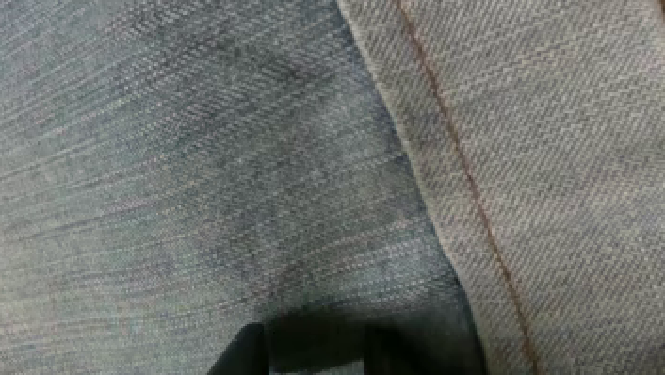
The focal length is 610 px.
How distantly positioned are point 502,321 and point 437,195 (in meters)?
0.02

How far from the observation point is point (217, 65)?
9.5 centimetres

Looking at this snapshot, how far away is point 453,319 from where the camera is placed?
0.09m

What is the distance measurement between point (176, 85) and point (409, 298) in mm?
50

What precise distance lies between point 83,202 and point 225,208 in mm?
32

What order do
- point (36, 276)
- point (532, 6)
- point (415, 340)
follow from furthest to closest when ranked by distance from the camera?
1. point (36, 276)
2. point (415, 340)
3. point (532, 6)

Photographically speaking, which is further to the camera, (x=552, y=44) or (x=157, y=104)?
(x=157, y=104)

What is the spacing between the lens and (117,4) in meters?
0.10

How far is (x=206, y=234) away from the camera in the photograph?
105mm

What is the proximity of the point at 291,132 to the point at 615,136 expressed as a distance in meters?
0.04

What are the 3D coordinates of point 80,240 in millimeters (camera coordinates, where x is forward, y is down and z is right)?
(118, 10, -48)

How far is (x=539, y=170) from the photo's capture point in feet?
0.25

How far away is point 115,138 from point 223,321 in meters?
0.04

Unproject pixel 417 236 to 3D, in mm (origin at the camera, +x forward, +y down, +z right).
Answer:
(87, 7, 12)

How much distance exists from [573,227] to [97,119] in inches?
3.17

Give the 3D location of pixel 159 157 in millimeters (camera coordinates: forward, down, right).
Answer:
(105, -5, -30)

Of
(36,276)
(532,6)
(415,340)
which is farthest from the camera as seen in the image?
(36,276)

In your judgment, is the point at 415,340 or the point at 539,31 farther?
the point at 415,340

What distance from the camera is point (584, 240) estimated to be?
0.08m

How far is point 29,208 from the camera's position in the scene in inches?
4.79

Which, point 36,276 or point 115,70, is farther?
point 36,276

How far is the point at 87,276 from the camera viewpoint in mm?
121

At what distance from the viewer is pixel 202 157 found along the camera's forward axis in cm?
10.1
